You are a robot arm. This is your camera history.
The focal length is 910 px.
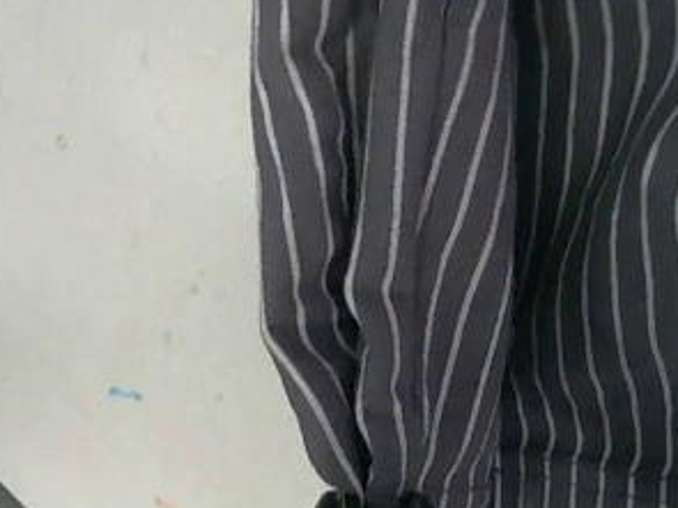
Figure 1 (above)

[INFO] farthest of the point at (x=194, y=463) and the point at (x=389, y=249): The point at (x=194, y=463).
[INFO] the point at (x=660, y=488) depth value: 16.4 centimetres.
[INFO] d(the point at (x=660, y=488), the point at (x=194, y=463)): 16.4 centimetres.
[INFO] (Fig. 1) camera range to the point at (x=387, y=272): 13.4 centimetres.
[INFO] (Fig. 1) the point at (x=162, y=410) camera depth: 29.0 centimetres.
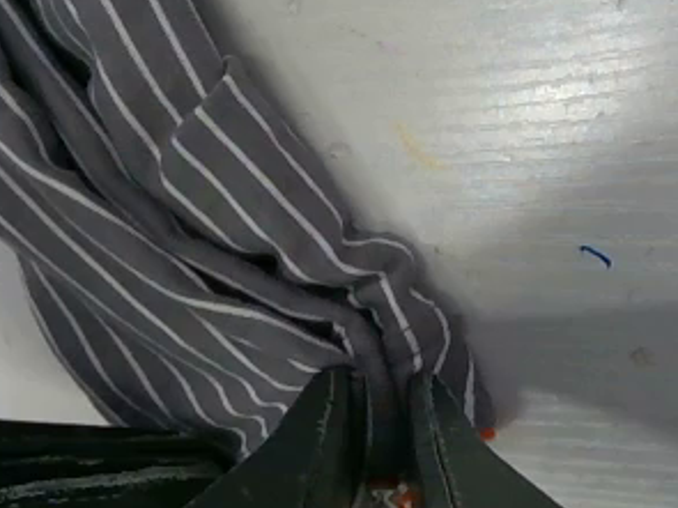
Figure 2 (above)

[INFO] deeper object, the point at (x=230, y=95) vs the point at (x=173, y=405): The point at (x=173, y=405).
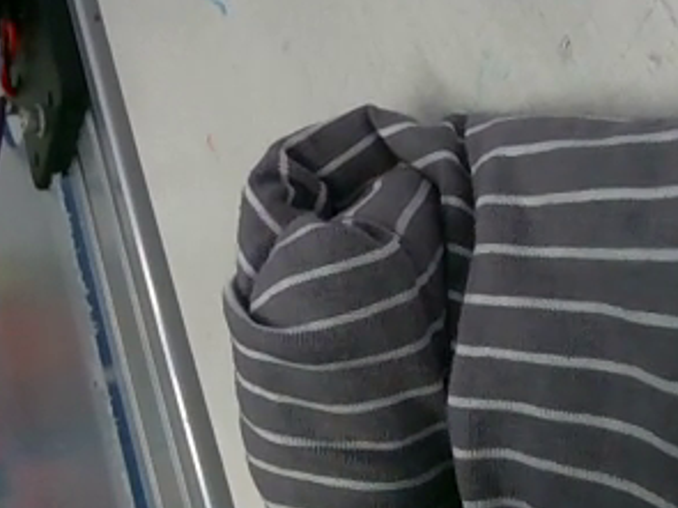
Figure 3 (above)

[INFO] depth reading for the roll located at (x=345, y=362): 11.2 centimetres.
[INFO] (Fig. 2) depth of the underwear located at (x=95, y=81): 15.6 centimetres.
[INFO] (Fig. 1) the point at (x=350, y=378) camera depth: 14.4 centimetres.
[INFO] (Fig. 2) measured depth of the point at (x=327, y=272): 15.0 centimetres.
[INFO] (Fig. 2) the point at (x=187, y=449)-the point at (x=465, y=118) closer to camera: The point at (x=465, y=118).
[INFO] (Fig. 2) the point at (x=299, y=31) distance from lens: 14.9 centimetres.
